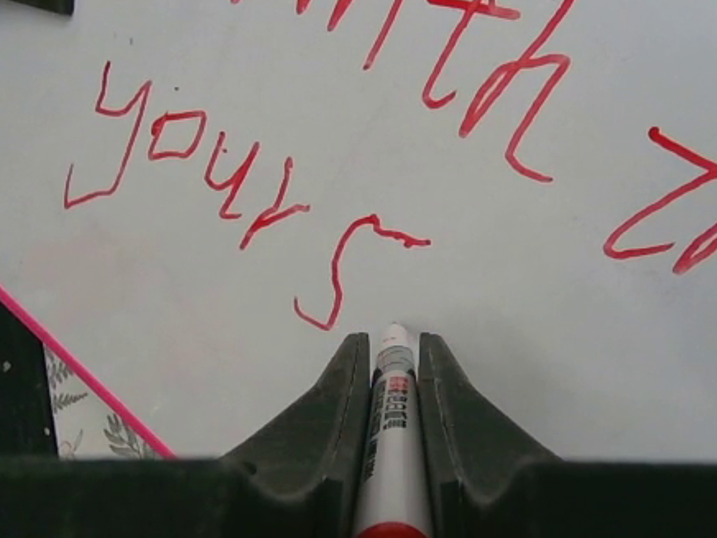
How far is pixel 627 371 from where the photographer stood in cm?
17.5

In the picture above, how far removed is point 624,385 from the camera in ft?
0.578

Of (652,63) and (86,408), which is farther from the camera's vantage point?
(86,408)

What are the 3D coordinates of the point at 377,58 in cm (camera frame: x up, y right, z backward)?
(6.4, 0.6, -19.6)

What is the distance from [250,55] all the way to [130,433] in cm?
21.8

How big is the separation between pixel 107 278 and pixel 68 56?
3.46 inches

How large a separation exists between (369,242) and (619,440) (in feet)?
0.313

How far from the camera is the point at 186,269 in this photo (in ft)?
0.812

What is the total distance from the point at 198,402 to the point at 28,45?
15.8 centimetres

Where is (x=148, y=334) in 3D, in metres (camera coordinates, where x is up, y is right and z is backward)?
(-0.026, -0.083, -0.264)

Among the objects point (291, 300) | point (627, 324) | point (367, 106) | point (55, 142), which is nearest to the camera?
point (627, 324)

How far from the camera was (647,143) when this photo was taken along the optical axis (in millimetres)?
163

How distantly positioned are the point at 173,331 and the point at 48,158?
0.298 ft

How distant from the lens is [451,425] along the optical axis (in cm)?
9.4

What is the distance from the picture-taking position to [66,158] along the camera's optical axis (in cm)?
26.9

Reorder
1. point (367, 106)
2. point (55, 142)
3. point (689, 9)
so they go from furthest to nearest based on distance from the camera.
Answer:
point (55, 142) > point (367, 106) > point (689, 9)

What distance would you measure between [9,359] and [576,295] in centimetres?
34.1

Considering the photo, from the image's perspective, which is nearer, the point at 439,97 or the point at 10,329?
the point at 439,97

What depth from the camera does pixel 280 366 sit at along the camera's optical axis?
23.3 centimetres

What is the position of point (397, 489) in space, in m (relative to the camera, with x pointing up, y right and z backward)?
(-0.029, 0.005, -0.085)

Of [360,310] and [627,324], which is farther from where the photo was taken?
[360,310]

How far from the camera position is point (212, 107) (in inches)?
8.95

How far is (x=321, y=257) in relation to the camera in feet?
0.716
